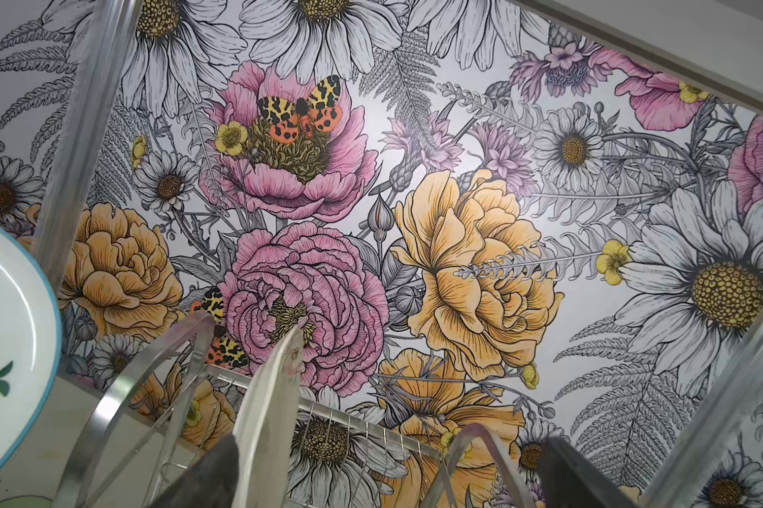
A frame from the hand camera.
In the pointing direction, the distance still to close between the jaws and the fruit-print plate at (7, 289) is 13.2 cm.
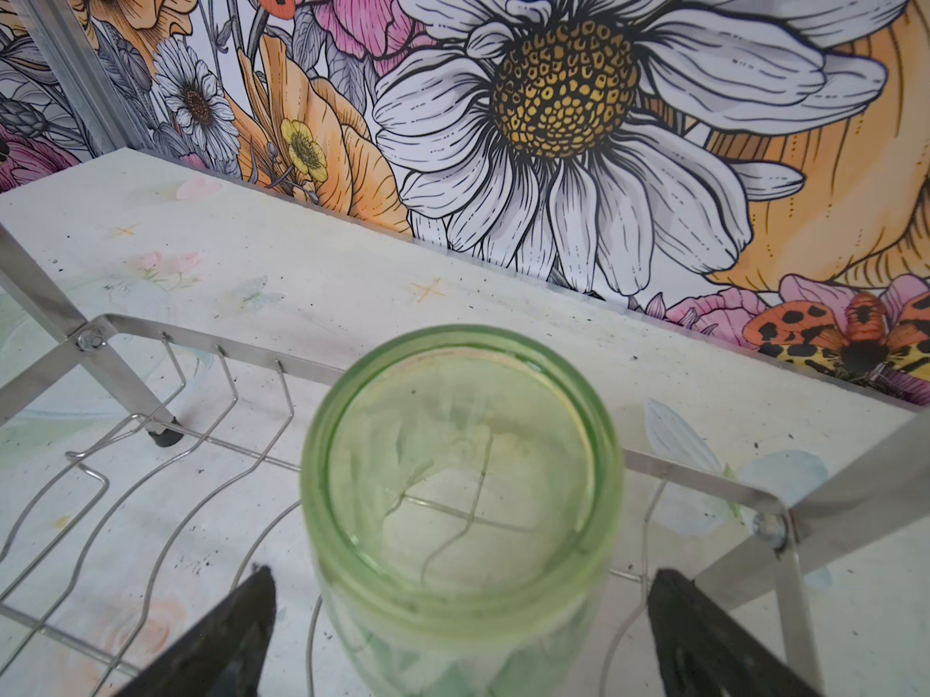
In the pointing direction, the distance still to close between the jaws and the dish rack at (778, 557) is 2.4 cm.
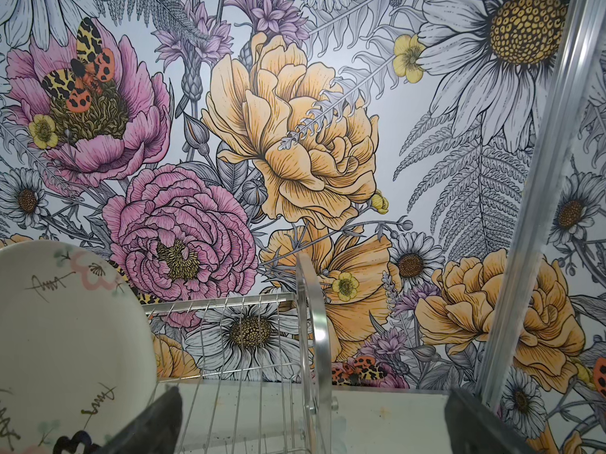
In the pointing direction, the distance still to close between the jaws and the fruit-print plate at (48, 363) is 9.5 cm.
